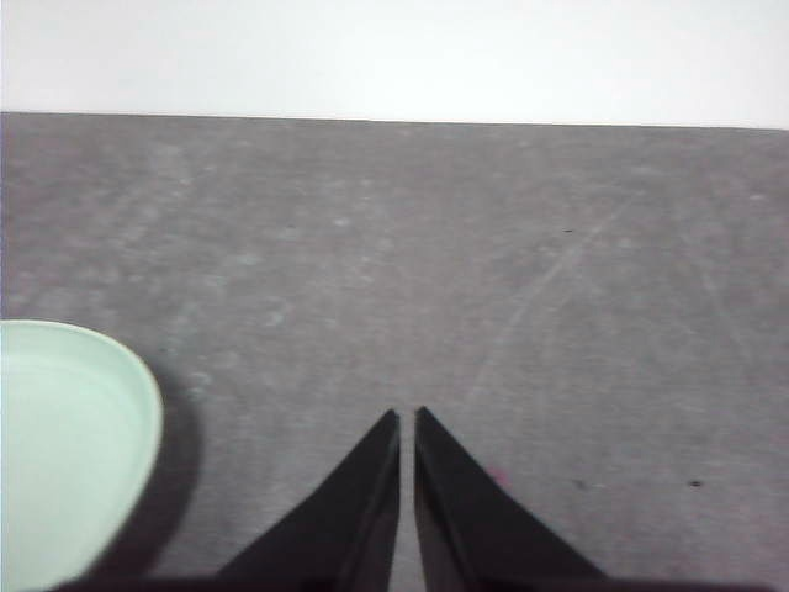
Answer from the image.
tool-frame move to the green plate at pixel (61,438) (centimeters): 16.5 to the left, 8.9 down, 12.0 forward
